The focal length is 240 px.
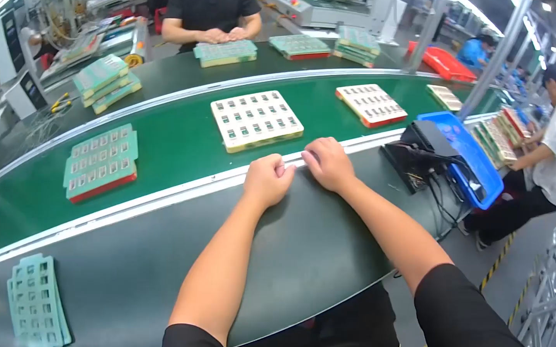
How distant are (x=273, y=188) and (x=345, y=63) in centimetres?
74.9

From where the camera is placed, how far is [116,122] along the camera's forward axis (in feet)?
1.783

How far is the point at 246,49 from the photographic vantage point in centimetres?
77.2

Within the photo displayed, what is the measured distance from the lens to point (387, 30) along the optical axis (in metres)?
1.075

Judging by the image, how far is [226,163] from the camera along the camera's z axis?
1.796 feet

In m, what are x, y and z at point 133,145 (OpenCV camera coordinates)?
(-0.350, -0.076, 0.498)

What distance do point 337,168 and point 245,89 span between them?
421mm

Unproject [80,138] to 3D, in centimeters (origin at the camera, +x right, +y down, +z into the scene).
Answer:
(-53.8, -10.9, 47.9)

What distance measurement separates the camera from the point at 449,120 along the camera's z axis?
0.743 m

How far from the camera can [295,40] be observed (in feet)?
2.834

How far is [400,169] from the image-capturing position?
0.575 m

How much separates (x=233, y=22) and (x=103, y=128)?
87.4cm

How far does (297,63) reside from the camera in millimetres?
821

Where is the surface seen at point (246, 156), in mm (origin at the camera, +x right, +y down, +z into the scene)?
(-76, -41, 572)

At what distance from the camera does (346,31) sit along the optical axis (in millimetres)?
885
